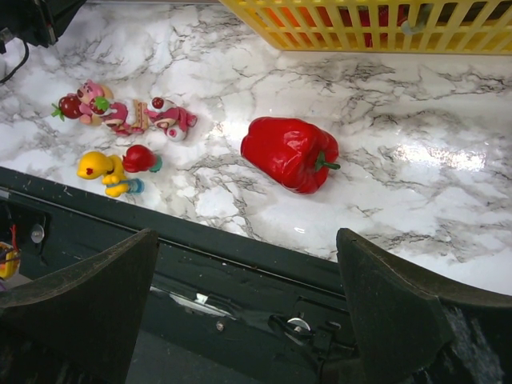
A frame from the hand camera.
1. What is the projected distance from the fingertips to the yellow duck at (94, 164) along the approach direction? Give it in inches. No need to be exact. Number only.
8
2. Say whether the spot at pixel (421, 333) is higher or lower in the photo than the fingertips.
lower
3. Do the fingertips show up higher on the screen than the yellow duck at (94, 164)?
no
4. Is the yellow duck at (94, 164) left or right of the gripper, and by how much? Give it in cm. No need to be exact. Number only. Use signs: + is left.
20
